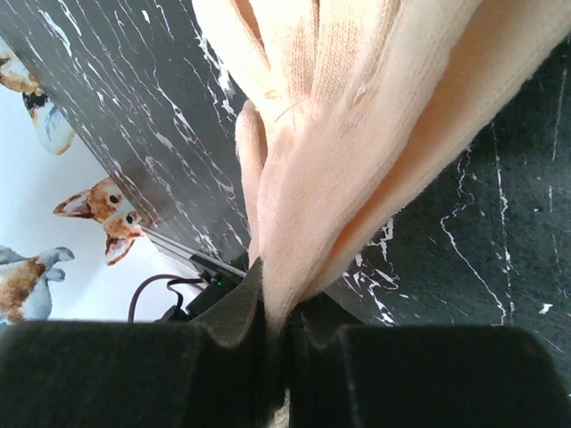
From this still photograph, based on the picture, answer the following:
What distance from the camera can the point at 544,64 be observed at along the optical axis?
92 mm

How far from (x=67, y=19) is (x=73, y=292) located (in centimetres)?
49.6

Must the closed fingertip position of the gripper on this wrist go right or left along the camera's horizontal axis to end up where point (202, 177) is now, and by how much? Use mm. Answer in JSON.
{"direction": "left", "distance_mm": 72}

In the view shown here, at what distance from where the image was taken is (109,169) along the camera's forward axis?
1.805 feet

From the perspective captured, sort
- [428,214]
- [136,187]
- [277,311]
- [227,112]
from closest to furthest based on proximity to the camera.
[277,311] < [428,214] < [227,112] < [136,187]

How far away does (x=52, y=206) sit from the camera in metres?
0.584

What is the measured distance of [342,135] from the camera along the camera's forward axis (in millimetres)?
96

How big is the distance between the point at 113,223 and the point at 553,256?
2.220 ft

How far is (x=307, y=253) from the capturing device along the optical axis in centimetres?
9.6

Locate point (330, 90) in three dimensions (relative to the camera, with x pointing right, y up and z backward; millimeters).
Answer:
(13, 36, -100)

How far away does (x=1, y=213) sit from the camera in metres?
0.538

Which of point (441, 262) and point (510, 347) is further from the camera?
point (441, 262)

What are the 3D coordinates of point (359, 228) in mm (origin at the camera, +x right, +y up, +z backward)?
(20, -3, -98)

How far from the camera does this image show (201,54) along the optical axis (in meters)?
0.193

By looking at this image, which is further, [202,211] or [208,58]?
[202,211]

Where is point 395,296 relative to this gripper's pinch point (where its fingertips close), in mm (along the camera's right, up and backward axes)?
(71, -30, -71)

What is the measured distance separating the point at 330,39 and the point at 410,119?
1.33 inches

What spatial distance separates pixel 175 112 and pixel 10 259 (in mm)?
487

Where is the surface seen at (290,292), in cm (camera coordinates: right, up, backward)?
(0.1, -2.1, -9.9)

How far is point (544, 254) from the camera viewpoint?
0.129 metres

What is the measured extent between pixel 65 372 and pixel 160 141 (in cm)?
31.7

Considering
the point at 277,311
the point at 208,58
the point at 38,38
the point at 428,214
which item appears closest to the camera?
the point at 277,311

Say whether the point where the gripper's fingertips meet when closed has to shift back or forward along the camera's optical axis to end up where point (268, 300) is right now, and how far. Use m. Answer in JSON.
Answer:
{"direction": "back", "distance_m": 0.056}

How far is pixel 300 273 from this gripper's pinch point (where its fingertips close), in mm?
54

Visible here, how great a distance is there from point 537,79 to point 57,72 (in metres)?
0.469

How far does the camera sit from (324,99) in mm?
102

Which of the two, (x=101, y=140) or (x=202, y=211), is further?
(x=101, y=140)
